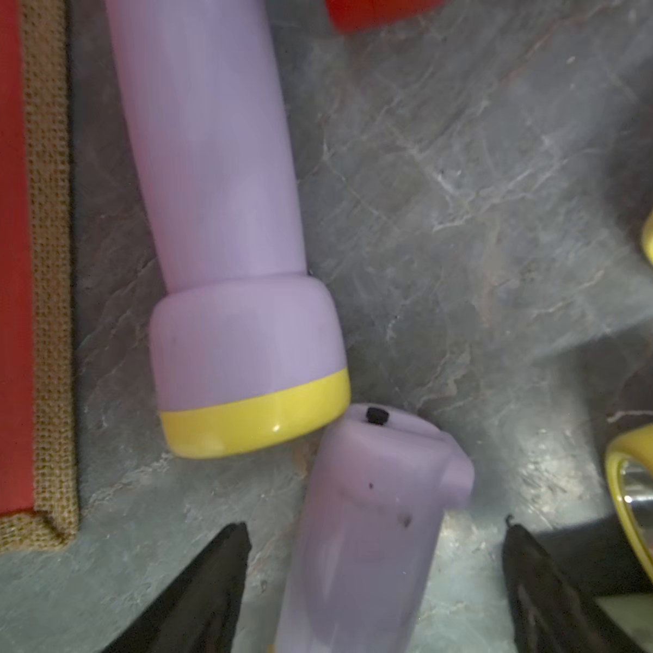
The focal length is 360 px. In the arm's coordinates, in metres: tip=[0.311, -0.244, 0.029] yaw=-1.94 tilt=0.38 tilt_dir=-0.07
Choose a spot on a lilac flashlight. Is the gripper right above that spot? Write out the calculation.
Lilac flashlight: at (365, 536)
Going straight down, the gripper lands at: (375, 536)
Error right in the picture: about -0.002 m
Error up in the picture: about 0.007 m
Picture right, in the arm's axes = (cos(yaw), sin(yaw)) = (cos(-1.94), sin(-1.94)) = (-0.361, -0.933)
Picture up, in the arm's axes = (-sin(yaw), cos(yaw)) = (0.933, -0.361)
Move = error right * picture right + error up * picture up = -0.002 * (-0.361, -0.933) + 0.007 * (0.933, -0.361) = (0.007, -0.001) m
Goal = tip + move = (0.311, -0.244) + (0.007, -0.001) = (0.318, -0.245) m
Distance to move = sqrt(0.007^2 + (-0.001)^2) = 0.007 m
Lined up (within 0.02 m)? 0.007 < 0.02, so yes
